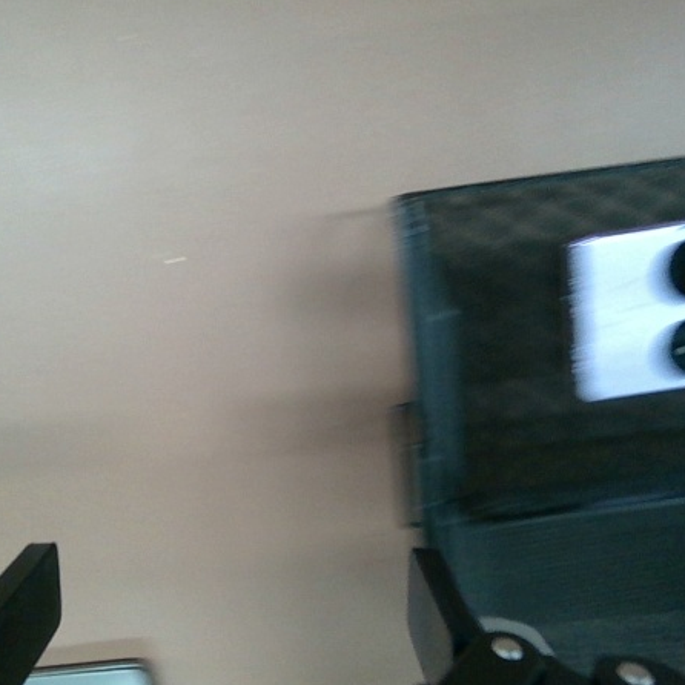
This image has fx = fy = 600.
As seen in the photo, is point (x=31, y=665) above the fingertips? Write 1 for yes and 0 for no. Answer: 0
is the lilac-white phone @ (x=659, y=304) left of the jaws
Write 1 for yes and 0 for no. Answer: 0
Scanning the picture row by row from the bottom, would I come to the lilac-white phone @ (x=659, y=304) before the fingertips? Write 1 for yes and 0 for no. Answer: 0
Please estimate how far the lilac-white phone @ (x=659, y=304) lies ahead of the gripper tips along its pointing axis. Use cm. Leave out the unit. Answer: 21.7
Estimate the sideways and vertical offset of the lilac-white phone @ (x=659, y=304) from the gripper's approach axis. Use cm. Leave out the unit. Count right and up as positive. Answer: [25.5, 6.1]
